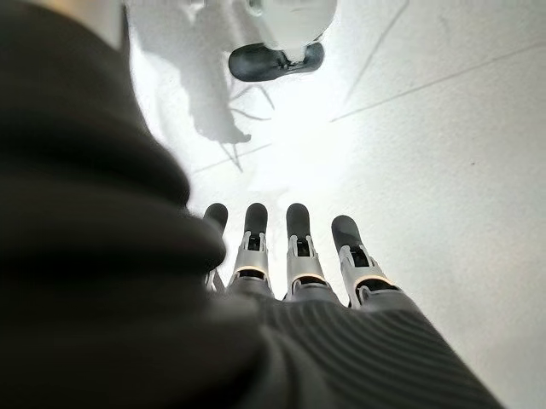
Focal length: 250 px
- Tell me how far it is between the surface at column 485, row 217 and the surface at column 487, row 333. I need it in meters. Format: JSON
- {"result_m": 0.328}
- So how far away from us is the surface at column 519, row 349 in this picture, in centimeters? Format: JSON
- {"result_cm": 65.9}
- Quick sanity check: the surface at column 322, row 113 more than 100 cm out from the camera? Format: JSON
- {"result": false}
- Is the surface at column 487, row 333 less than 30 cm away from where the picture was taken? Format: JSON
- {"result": false}
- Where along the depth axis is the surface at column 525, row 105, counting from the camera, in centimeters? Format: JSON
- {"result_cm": 50.2}
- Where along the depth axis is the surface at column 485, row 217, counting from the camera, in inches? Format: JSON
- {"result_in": 22.4}
